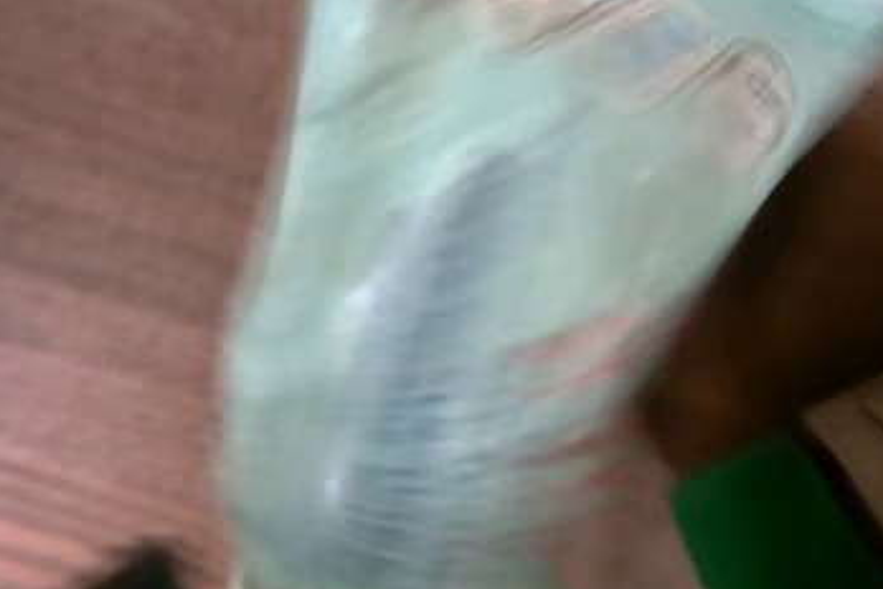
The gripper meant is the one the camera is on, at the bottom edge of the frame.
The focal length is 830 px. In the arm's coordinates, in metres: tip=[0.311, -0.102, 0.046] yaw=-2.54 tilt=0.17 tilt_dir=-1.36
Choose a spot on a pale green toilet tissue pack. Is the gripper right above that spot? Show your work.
Pale green toilet tissue pack: at (589, 49)
Spot straight below the gripper: (525, 376)
Gap right in the picture ≈ 0.011 m
Gap up in the picture ≈ 0.058 m
Picture right, in the arm's axes = (cos(yaw), sin(yaw)) = (cos(-2.54), sin(-2.54)) = (-0.824, -0.566)
Picture up, in the arm's axes = (-sin(yaw), cos(yaw)) = (0.566, -0.824)
Move = gap right × picture right + gap up × picture up = 0.011 × (-0.824, -0.566) + 0.058 × (0.566, -0.824) = (0.024, -0.054) m
Goal = tip + move = (0.311, -0.102) + (0.024, -0.054) = (0.335, -0.156) m
Length of the move = √(0.024² + (-0.054)²) = 0.059 m
Lined up (within 0.02 m)? 0.059 ≥ 0.02, so no
